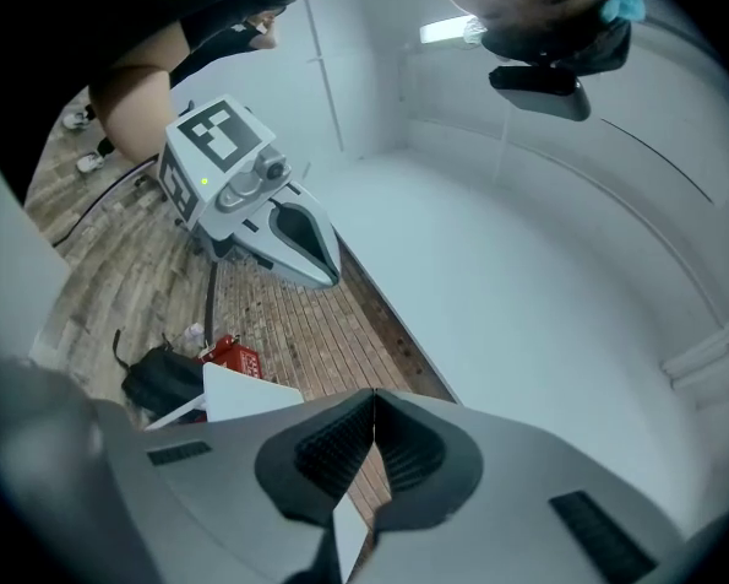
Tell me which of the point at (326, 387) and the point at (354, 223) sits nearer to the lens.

the point at (326, 387)

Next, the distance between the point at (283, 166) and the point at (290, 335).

113 cm

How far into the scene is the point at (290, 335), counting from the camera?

113 cm

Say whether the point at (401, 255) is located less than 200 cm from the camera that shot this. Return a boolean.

true

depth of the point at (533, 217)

113 cm

